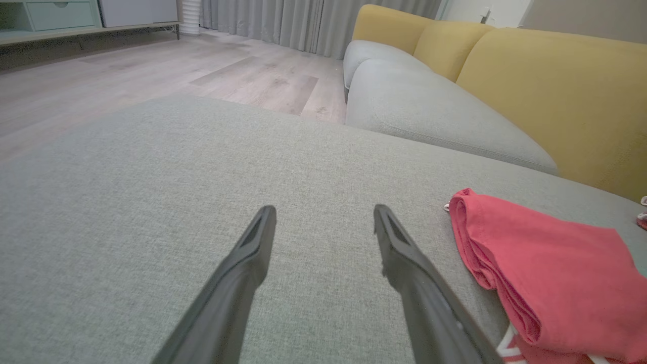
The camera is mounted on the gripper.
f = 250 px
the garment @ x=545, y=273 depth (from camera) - 18.5 centimetres
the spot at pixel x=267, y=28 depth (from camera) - 322.8 centimetres
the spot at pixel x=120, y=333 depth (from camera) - 13.6 centimetres
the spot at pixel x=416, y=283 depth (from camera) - 7.0 centimetres
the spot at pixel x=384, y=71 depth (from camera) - 105.8 centimetres
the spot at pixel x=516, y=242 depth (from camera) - 21.3 centimetres
